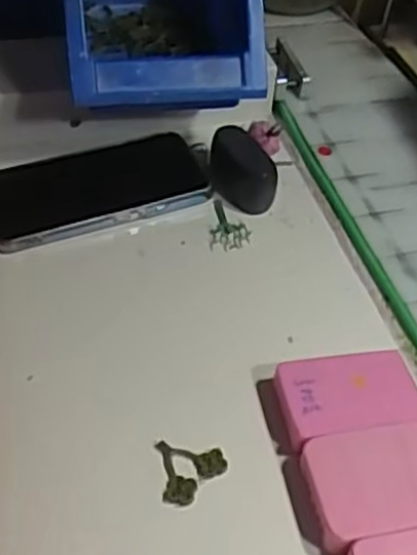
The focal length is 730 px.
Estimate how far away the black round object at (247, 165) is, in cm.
49.6
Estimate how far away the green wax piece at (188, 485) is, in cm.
35.5
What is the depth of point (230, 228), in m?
0.48
